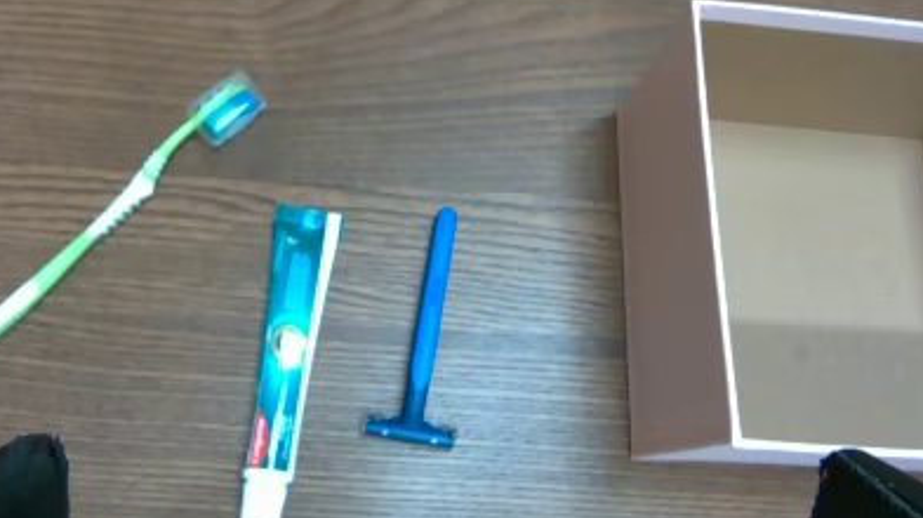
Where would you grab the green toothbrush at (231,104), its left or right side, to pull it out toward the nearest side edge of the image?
left
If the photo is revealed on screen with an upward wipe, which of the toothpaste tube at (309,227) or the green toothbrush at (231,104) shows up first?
the toothpaste tube
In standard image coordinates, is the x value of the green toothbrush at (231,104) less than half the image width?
yes
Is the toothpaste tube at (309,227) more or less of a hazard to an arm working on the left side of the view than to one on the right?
more
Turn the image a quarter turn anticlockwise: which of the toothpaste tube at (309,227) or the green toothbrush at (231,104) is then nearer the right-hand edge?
the toothpaste tube
